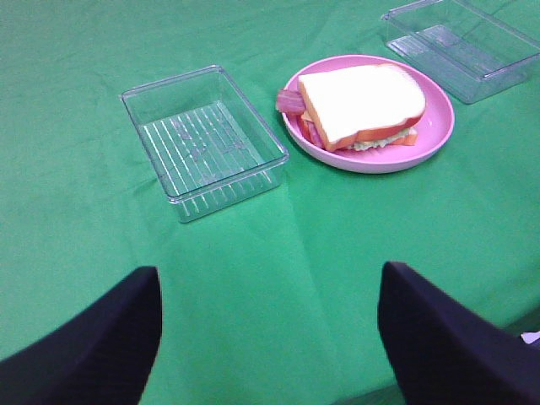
In this image, point (537,46) is behind point (434,208) by roughly 14cm.
In this image, point (285,288) is behind point (488,368) by roughly 32cm.
In this image, point (315,234) is behind point (429,391) by roughly 34cm.
Point (430,218) lies at roughly 44cm from the camera.
The straight-line distance between point (488,368) and point (429,391) is 3cm.
Taking depth into account, point (434,208) and point (285,288) are 19cm apart.
